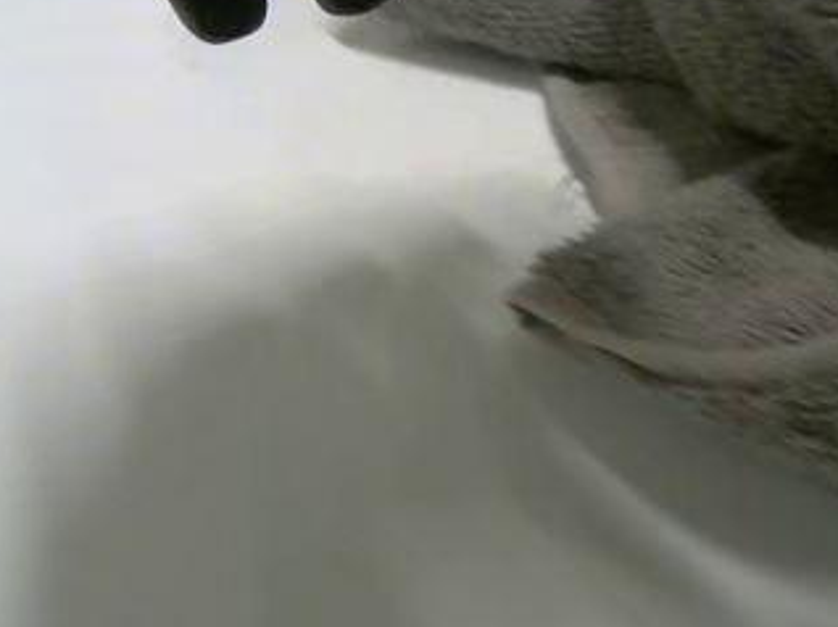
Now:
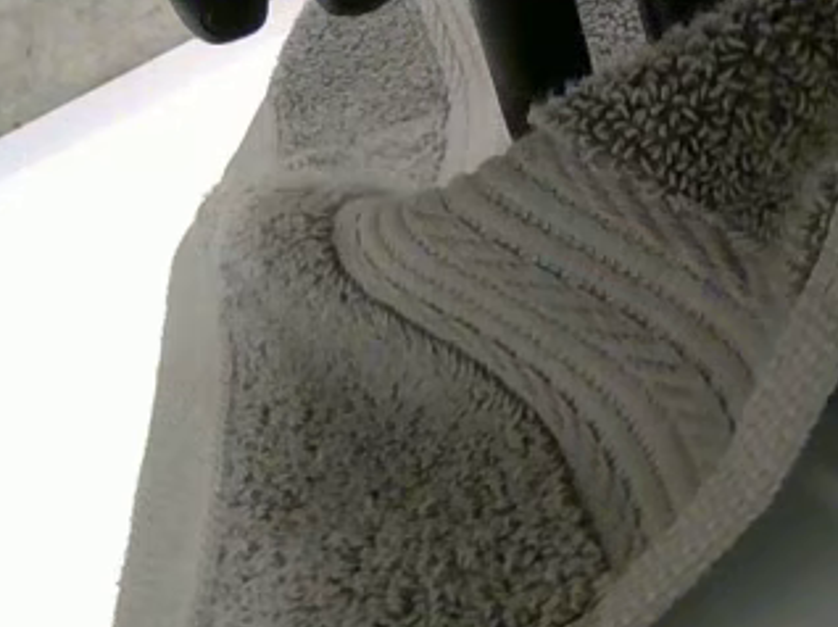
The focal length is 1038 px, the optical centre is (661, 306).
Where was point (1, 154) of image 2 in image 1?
out of view
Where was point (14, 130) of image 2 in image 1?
out of view
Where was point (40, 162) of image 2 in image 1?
out of view
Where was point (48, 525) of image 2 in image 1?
out of view
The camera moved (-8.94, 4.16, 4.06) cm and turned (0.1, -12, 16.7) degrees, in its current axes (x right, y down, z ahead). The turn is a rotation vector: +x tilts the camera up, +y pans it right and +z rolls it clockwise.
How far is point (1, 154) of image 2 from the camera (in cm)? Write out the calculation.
Match in image 1: out of view, so can't triangulate
Depth by eye ≈ 52.8 cm
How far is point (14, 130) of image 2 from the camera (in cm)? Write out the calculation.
Match in image 1: out of view, so can't triangulate
Depth by eye ≈ 58.0 cm
